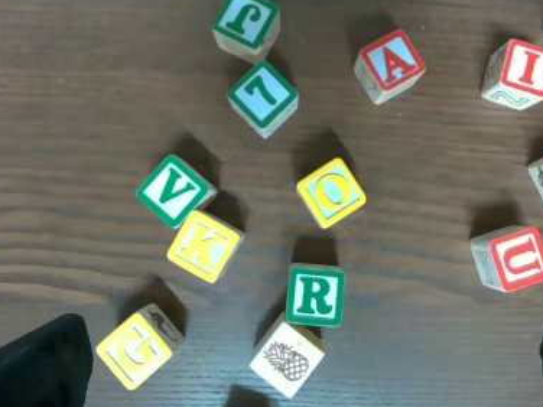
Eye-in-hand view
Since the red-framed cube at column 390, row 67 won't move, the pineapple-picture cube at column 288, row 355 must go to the right in the image to meet it.
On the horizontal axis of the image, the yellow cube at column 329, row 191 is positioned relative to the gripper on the right.
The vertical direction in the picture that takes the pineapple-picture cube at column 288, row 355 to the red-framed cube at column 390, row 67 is up.
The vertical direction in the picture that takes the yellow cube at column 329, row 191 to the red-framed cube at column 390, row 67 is up.
